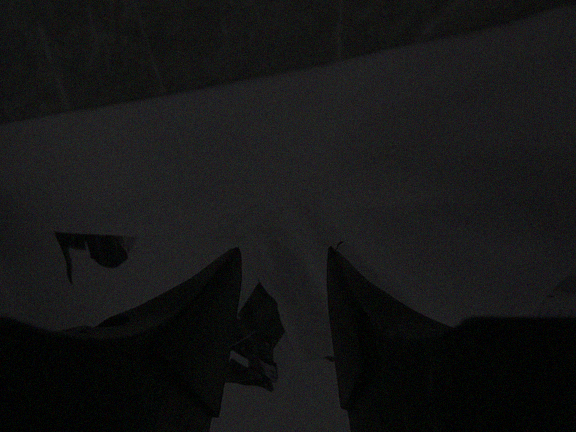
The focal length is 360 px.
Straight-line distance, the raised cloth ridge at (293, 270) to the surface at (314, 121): 99 mm.
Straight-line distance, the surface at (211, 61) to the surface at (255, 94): 38 mm.
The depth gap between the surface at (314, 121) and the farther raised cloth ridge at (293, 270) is 33 mm.
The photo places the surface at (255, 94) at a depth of 220 mm.
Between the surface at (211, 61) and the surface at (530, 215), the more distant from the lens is the surface at (211, 61).
